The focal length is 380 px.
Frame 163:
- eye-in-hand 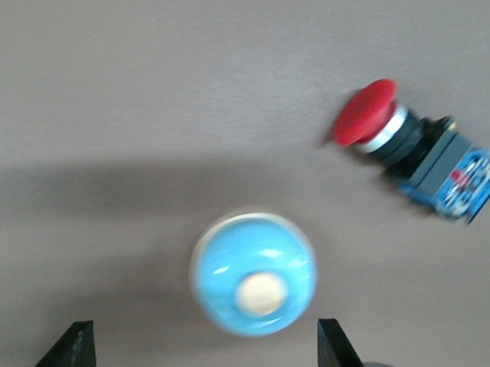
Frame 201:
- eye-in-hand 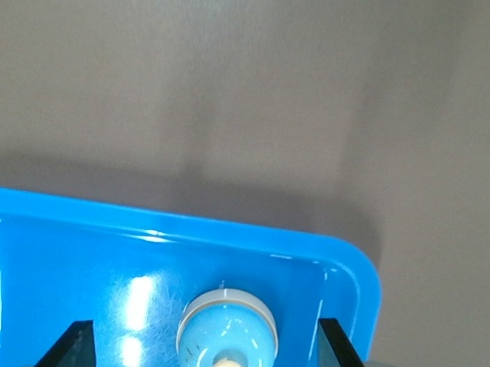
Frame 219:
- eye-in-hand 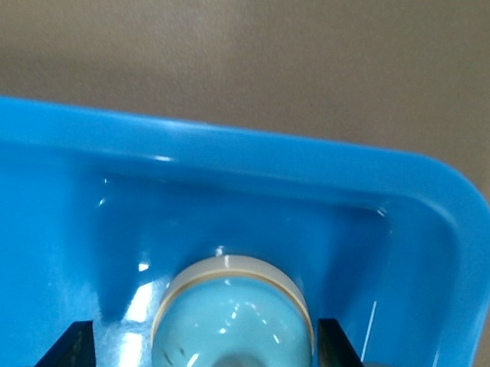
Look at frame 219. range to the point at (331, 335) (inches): 5.2
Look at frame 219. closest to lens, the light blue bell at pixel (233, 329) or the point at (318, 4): light blue bell at pixel (233, 329)
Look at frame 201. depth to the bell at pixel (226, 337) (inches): 8.2
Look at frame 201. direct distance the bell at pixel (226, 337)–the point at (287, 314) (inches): 2.2
